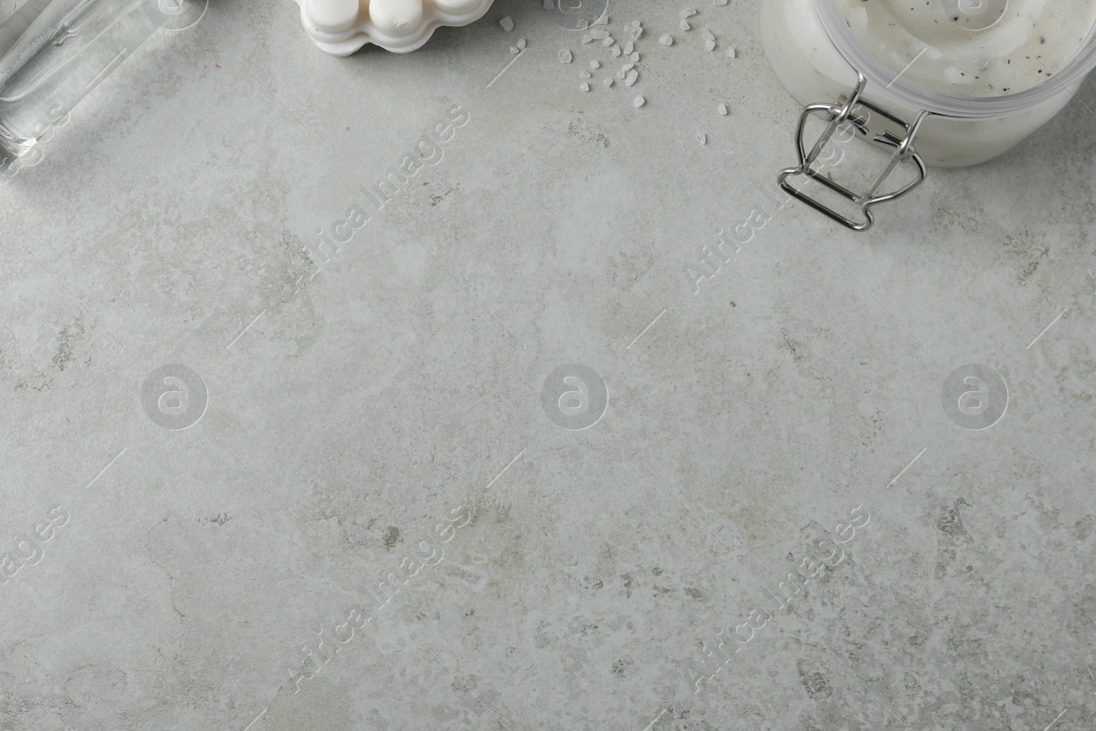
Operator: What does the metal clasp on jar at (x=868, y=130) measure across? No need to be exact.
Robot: I'd say 4 cm.
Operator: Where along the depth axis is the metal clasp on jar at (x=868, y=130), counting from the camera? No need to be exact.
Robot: I'd say 48 cm.
